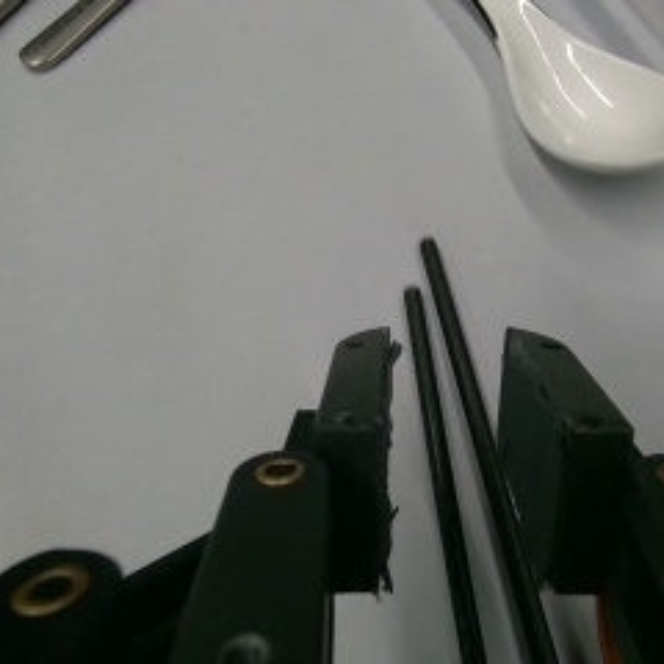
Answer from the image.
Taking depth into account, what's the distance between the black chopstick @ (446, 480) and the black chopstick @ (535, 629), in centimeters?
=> Around 3.4 cm
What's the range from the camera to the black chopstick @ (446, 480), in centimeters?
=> Around 13.3 cm
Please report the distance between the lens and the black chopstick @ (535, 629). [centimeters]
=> Around 12.0 cm
